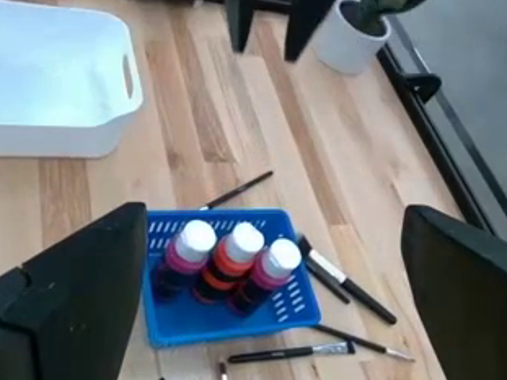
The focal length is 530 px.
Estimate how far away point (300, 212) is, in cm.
60.5
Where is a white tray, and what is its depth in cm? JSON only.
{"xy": [25, 75], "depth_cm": 57.3}
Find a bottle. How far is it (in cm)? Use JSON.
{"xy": [238, 247], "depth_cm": 42.3}
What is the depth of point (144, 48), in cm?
67.7
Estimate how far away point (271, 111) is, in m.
0.693
